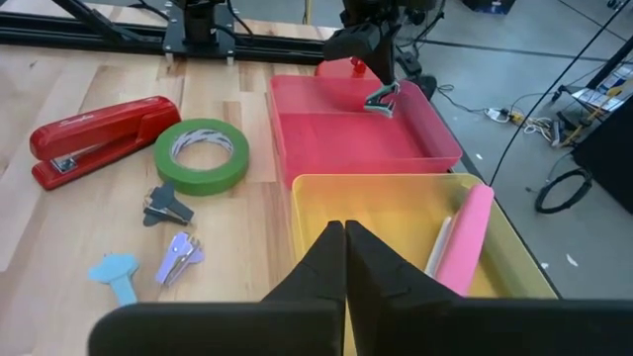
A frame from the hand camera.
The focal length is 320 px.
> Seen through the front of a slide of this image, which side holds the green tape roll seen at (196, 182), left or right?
left
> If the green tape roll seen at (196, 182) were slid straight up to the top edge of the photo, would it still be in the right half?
no
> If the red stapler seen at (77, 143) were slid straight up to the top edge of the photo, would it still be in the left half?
yes
